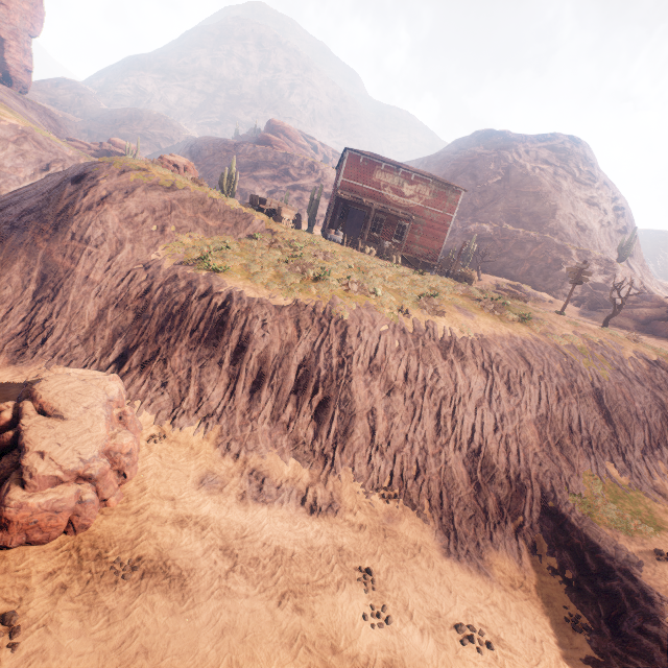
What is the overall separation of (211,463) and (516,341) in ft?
43.6

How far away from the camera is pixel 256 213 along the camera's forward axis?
2158 centimetres

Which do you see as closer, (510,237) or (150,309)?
(150,309)

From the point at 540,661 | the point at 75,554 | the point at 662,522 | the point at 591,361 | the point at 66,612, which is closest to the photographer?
the point at 66,612

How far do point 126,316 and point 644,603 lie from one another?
715 inches

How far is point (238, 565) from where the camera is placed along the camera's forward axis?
24.5 ft

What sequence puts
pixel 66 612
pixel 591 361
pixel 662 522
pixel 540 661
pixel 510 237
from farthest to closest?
1. pixel 510 237
2. pixel 591 361
3. pixel 662 522
4. pixel 540 661
5. pixel 66 612

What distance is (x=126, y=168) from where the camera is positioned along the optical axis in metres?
17.4

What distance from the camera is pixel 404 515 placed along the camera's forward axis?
10.2 meters

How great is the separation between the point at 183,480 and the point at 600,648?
36.3 ft

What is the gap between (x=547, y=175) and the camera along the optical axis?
2053 inches

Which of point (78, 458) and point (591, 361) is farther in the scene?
point (591, 361)

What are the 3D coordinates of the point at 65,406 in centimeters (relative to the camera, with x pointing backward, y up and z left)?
(-796, -173, 640)

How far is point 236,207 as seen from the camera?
20.5 meters

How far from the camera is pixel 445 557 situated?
30.7 ft

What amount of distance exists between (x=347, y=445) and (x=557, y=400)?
8668mm

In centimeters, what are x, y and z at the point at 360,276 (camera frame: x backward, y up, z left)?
(-1745, 303, -139)

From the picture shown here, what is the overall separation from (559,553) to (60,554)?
12.9 meters

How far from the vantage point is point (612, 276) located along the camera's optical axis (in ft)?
119

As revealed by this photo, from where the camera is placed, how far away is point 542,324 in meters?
17.0

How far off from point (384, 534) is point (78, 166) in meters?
22.8

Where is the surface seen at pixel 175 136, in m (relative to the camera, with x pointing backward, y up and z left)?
(-70.69, 41.86, 33.47)

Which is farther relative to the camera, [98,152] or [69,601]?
[98,152]
